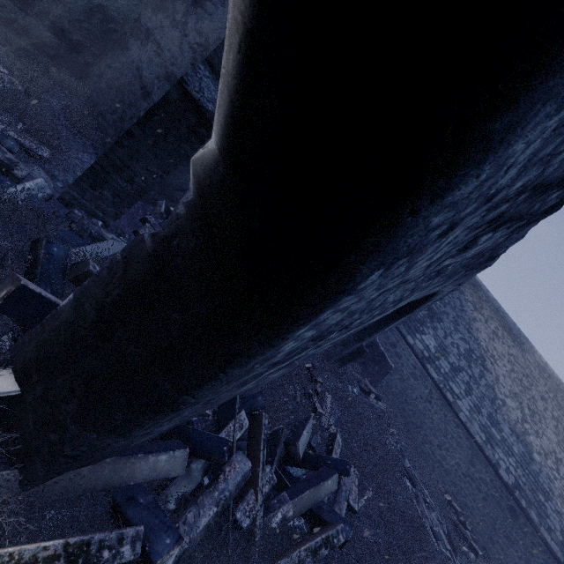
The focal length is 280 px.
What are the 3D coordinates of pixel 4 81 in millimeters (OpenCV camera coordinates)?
(-3549, -2567, 3611)

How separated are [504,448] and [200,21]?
1877 cm

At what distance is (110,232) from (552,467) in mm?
20628

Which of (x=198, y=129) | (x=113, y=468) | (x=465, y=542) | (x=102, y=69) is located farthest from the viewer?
(x=465, y=542)

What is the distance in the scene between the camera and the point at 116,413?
1431 millimetres

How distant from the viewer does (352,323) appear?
266cm

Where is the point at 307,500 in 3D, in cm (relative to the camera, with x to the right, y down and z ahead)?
(32, 269, 348)

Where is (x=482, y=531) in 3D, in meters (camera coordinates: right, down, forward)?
(8.93, 11.12, 12.55)

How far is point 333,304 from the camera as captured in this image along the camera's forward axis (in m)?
1.09

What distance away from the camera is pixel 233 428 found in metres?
3.05

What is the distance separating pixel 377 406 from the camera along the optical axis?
36.4 feet

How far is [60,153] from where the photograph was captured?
362 centimetres

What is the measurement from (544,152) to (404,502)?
8.92 metres

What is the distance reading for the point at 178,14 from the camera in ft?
15.1

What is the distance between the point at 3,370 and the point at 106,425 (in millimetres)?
823

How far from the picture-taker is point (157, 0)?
4.82 meters

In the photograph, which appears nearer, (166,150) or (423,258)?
(423,258)

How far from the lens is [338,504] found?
13.8ft

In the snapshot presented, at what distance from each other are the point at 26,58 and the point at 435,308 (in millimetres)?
17907

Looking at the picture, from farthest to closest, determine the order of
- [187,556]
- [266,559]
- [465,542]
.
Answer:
[465,542] → [266,559] → [187,556]

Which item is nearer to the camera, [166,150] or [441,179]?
[441,179]

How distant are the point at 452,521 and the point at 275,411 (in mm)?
11628

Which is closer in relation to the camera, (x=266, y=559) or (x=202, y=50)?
(x=266, y=559)
